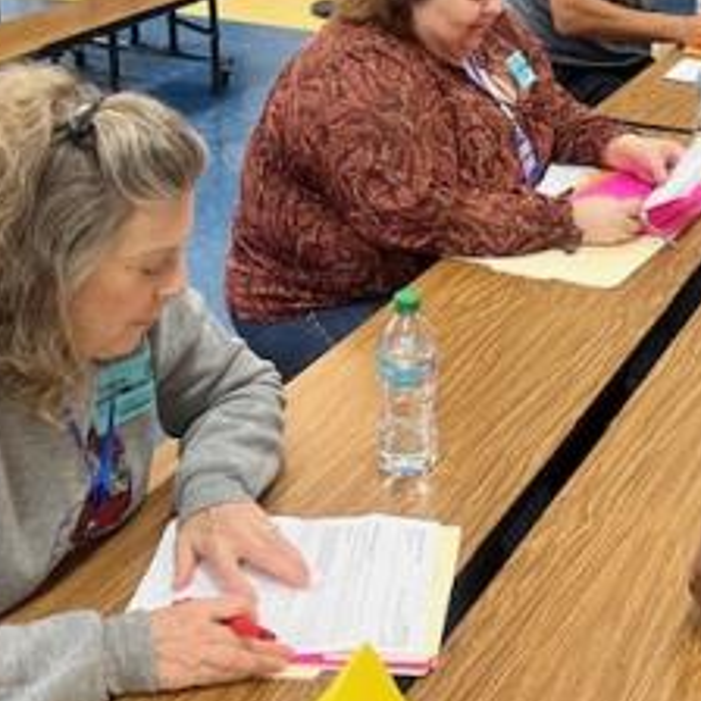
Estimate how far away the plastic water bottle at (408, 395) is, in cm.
172.5
